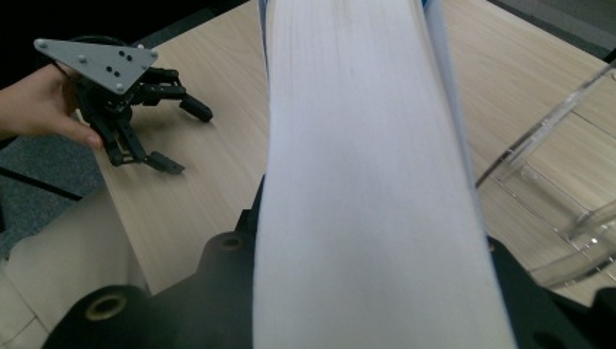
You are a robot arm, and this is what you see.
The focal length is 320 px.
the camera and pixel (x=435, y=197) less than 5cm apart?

nope

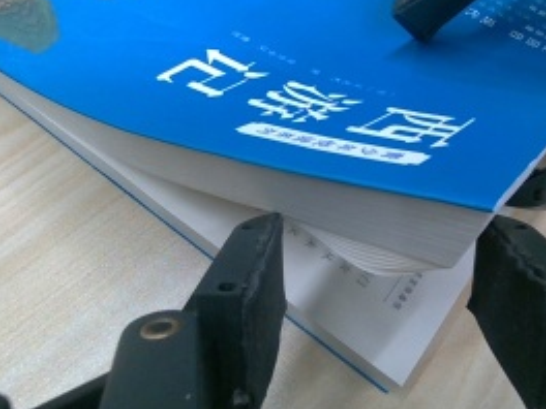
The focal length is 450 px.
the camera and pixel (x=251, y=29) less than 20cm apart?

yep

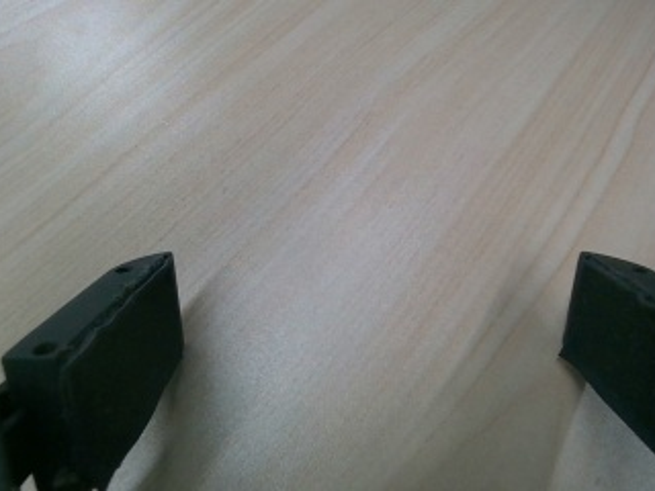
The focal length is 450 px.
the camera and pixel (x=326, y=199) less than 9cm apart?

nope

